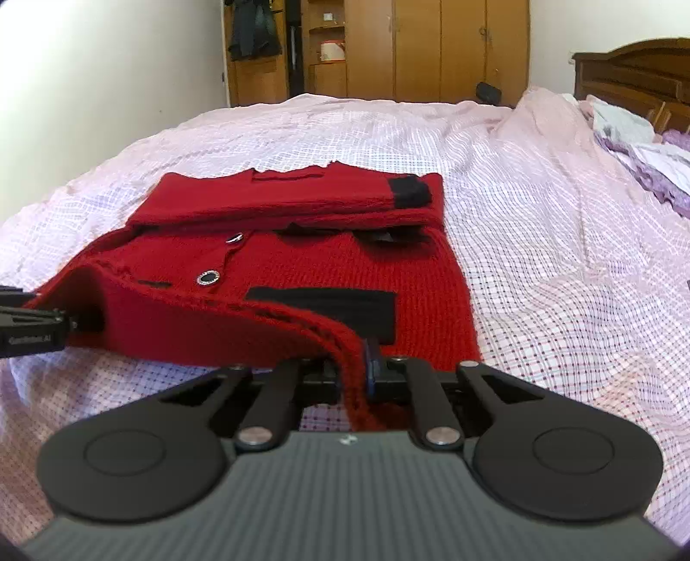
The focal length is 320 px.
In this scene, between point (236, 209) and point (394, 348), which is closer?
point (394, 348)

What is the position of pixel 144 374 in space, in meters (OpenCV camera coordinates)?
(-0.136, 0.074, 0.173)

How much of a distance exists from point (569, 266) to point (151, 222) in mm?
479

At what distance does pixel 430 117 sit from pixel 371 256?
874mm

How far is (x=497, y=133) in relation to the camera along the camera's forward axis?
28.74 inches

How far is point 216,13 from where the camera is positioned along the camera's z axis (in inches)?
89.46

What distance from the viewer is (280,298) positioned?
235 mm

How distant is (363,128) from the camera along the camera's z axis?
773mm

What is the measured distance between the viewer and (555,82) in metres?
1.699

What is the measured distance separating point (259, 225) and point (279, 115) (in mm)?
807

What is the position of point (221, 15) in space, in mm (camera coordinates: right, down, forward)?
(-1296, -2544, 2360)

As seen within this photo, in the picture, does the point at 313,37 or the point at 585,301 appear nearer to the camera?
the point at 585,301

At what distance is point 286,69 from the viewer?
257.6cm

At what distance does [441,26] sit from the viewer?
200.7cm

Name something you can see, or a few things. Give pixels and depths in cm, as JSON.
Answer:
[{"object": "wardrobe", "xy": [431, 47], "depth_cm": 211.8}]

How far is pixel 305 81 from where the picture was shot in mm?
2737

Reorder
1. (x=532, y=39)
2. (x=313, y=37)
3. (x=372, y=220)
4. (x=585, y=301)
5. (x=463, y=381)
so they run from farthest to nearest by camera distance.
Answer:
(x=313, y=37) → (x=532, y=39) → (x=372, y=220) → (x=585, y=301) → (x=463, y=381)

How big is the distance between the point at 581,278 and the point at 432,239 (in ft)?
0.482
